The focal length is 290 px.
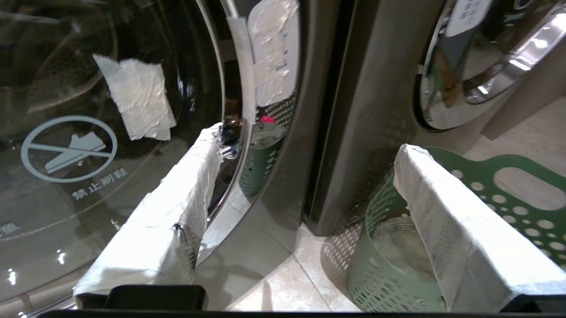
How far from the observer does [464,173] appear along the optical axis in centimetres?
50.3

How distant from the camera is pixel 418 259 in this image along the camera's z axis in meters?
0.578

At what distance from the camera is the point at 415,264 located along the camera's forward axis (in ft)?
1.873

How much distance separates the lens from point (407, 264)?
57.4cm

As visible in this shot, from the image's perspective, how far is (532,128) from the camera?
109.7cm

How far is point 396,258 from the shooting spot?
0.586 meters

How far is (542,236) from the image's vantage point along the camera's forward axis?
1.565 ft

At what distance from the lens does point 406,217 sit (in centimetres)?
64.6
